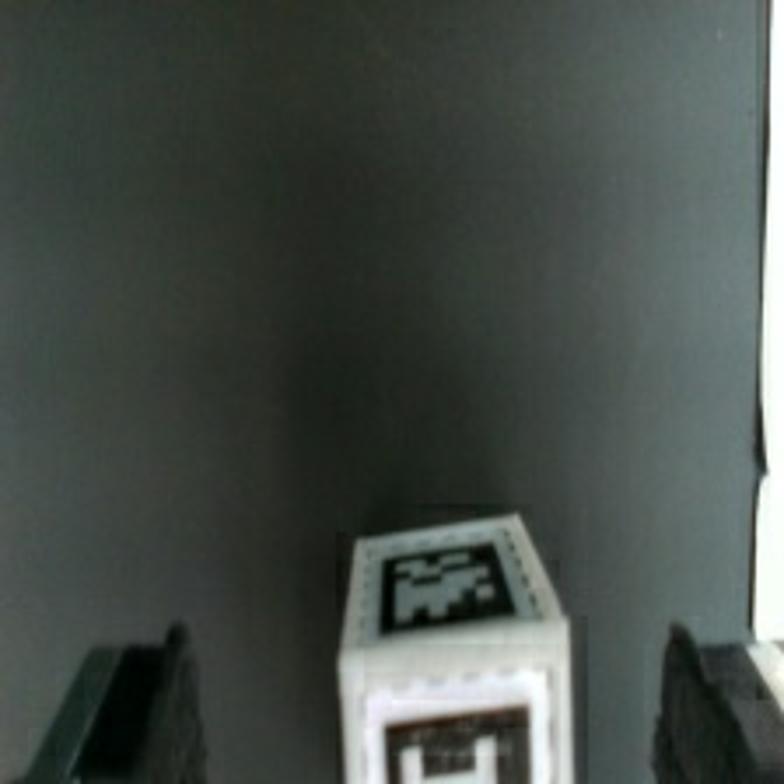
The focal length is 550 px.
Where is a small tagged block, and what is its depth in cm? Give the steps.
Location: (456, 666)
Opposite edges: (340, 654), (567, 648)
Size in the image = √((567 - 340)² + (654 - 648)²) = 227 px
Real size ≈ 3.1 cm
Distance from the camera = focal length · real size / size in the image = 550 · 3.1 / 227 = 7.5 cm
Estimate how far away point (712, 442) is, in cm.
10.3
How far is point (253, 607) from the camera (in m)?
0.106
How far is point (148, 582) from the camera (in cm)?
10.5
